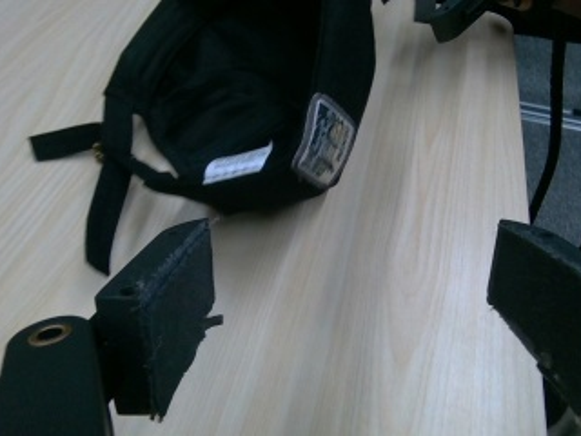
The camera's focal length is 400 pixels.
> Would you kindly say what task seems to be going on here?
The robot seems to be approaching a black cap on the table, perhaps to pick it up.
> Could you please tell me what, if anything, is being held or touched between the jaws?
Nothing at the moment.
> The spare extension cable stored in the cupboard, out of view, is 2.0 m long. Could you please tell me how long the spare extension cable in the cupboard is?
2.0 m
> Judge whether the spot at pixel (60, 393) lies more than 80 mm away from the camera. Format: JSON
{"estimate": false}
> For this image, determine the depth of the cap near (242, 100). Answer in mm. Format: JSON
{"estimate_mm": 290}
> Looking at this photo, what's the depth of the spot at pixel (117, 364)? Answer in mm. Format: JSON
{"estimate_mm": 69}
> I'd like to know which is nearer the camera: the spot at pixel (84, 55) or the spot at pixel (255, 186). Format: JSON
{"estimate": "spot at pixel (255, 186)"}
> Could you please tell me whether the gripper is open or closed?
It is open.
